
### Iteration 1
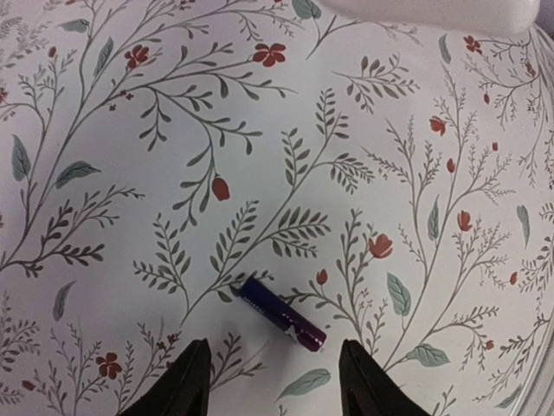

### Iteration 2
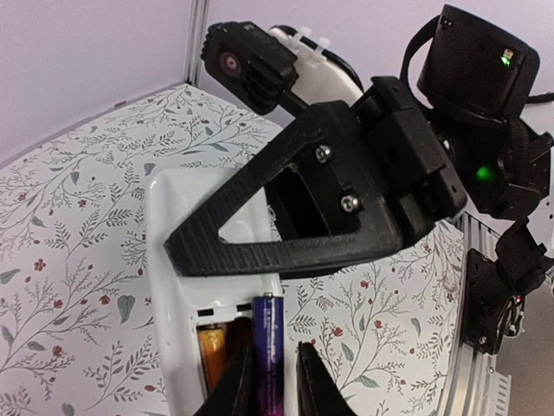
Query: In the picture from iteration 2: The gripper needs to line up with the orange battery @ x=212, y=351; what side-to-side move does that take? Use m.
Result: left 0.021 m
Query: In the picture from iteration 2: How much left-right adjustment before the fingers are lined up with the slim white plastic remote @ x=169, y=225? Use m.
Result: left 0.037 m
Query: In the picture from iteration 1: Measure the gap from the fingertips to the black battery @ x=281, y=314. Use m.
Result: 0.026 m
